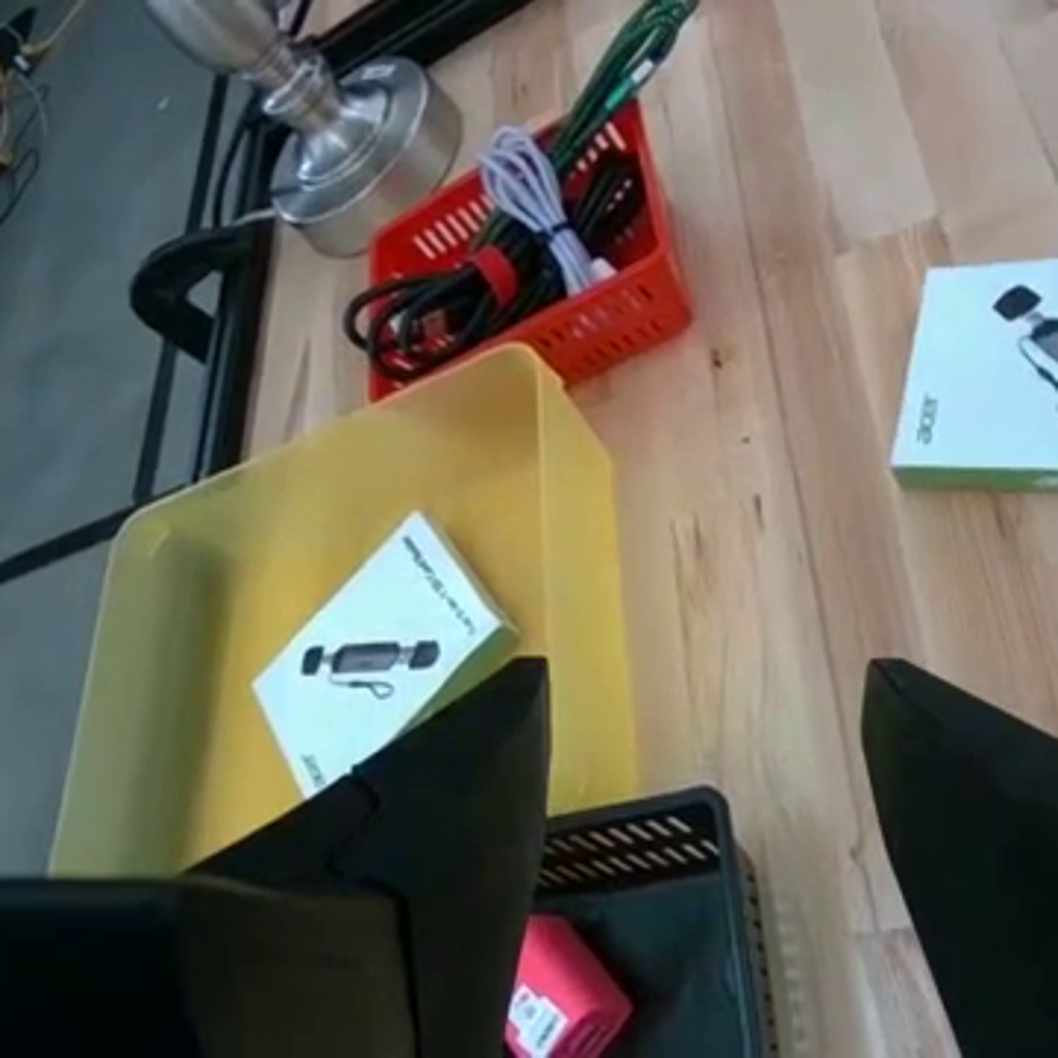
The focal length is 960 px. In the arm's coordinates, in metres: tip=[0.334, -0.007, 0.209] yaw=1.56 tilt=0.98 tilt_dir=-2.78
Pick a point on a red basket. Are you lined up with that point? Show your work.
Red basket: pixel (598, 327)
Going straight down, the gripper lands at: (1018, 941)
Error right in the image: about -0.115 m
Error up in the image: about 0.245 m
Image right, in the arm's axes = (cos(yaw), sin(yaw)) = (cos(1.56), sin(1.56)) = (0.011, 1.000)
Image up, in the arm's axes = (-sin(yaw), cos(yaw)) = (-1.000, 0.011)
Move = error right * image right + error up * image up = -0.115 * (0.011, 1.000) + 0.245 * (-1.000, 0.011) = (-0.246, -0.112) m
Target = tip + move = (0.334, -0.007) + (-0.246, -0.112) = (0.088, -0.119) m
Length of the move = sqrt((-0.246)^2 + (-0.112)^2) = 0.270 m
Lined up (within 0.02 m)? 0.270 >= 0.02, so no
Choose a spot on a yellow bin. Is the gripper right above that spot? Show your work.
Yellow bin: pixel (474, 451)
Going straight down, the gripper lands at: (1018, 941)
Error right in the image: about -0.193 m
Error up in the image: about 0.221 m
Image right, in the arm's axes = (cos(yaw), sin(yaw)) = (cos(1.56), sin(1.56)) = (0.011, 1.000)
Image up, in the arm's axes = (-sin(yaw), cos(yaw)) = (-1.000, 0.011)
Move = error right * image right + error up * image up = -0.193 * (0.011, 1.000) + 0.221 * (-1.000, 0.011) = (-0.223, -0.191) m
Target = tip + move = (0.334, -0.007) + (-0.223, -0.191) = (0.111, -0.198) m
Length of the move = sqrt((-0.223)^2 + (-0.191)^2) = 0.294 m
Lined up (within 0.02 m)? 0.294 >= 0.02, so no
